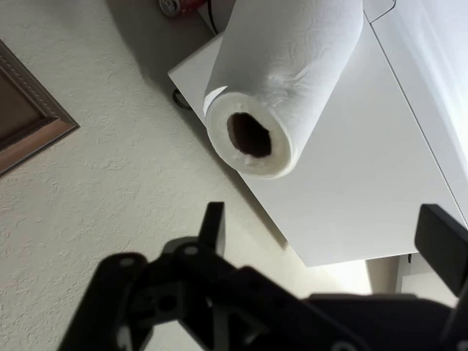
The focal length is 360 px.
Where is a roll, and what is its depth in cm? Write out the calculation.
Location: (292, 63)
Opposite edges: (217, 55), (329, 97)
Span in the image = √((329 - 217)² + (97 - 55)²) = 120 px
True span ≈ 11.4 cm
Distance = focal length × true span / span in the image = 360 × 11.4 / 120 = 34.2 cm
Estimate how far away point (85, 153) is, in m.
0.58
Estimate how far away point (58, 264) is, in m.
0.50
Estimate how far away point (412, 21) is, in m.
0.54
